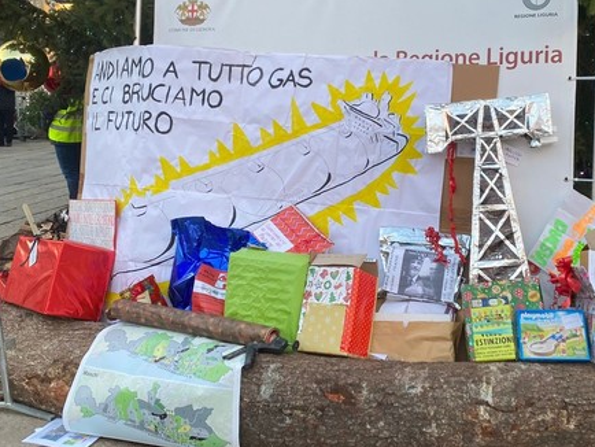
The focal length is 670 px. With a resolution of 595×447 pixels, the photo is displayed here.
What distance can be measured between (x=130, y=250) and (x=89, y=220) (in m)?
0.39

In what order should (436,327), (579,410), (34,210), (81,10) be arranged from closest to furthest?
(579,410), (436,327), (81,10), (34,210)

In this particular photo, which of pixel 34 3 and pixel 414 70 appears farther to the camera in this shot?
pixel 34 3

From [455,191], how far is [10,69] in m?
3.67

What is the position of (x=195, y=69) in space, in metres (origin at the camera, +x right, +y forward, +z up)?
(-0.66, 4.46, 1.01)

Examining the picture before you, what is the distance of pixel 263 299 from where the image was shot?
136 inches

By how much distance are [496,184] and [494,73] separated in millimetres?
658

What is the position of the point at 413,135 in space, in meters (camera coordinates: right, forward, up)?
(0.69, 3.92, 0.52)

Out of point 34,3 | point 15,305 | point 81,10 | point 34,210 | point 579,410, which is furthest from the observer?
point 34,210

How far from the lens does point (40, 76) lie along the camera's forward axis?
5.59 meters

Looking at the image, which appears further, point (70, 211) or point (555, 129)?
point (70, 211)

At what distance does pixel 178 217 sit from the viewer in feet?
14.4

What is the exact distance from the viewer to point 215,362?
316 cm

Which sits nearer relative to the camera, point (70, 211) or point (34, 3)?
point (70, 211)

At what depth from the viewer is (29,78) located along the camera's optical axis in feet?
18.2

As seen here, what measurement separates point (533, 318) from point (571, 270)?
14.6 inches

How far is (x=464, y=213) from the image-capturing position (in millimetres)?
3818

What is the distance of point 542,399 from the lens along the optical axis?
275 cm

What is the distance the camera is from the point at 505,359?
3.07 metres

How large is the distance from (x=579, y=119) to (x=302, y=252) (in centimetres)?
198

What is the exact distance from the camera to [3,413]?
12.3 feet

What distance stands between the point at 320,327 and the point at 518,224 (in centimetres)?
127

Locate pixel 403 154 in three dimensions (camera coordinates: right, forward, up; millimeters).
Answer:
(632, 3936, 411)
